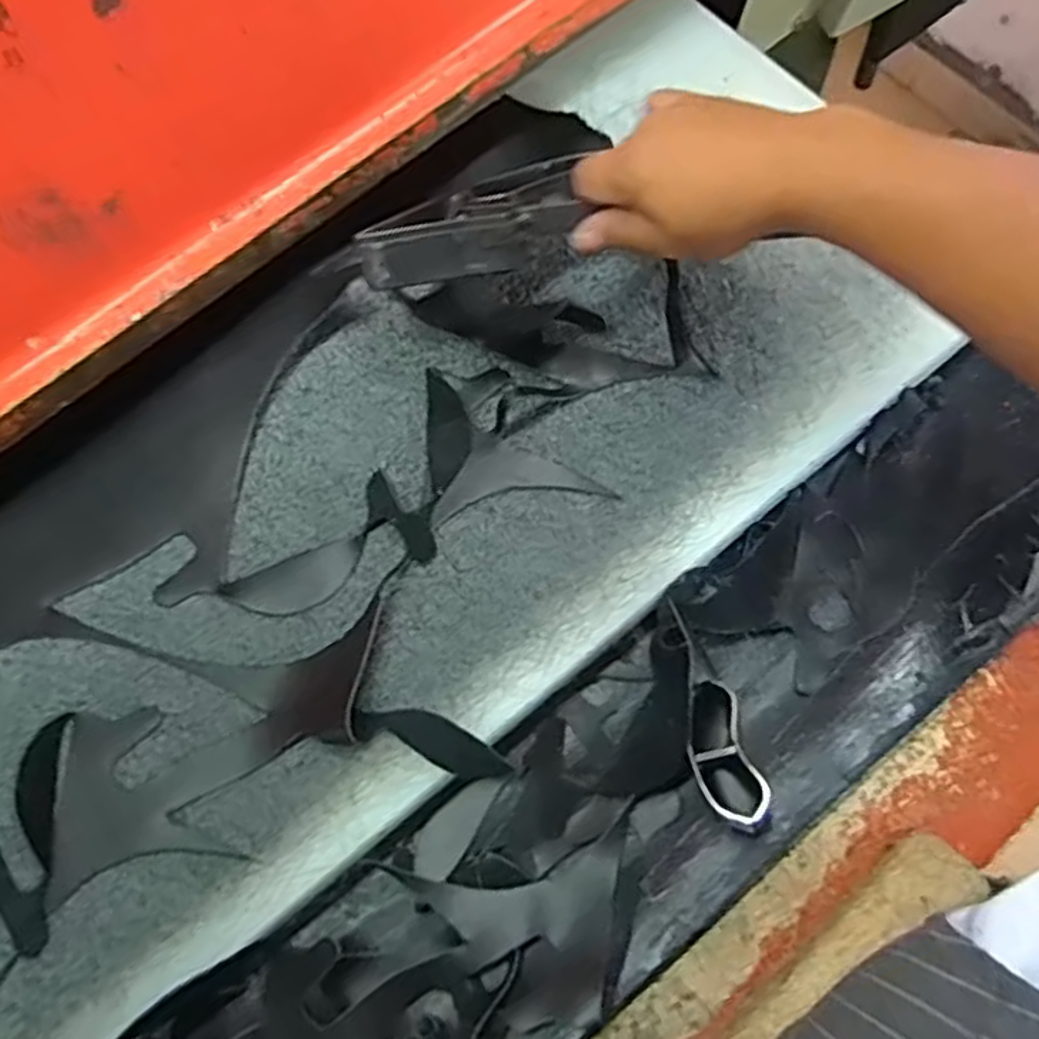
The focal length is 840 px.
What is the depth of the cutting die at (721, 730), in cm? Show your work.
Endpoints: (668, 596), (756, 834)
Physical span ≈ 14.1 cm
Apparent span = √((756 − 668)² + (834 − 596)²) = 254 px
Depth = focal length × physical span / apparent span = 840 × 14.1 / 254 = 46.6 cm
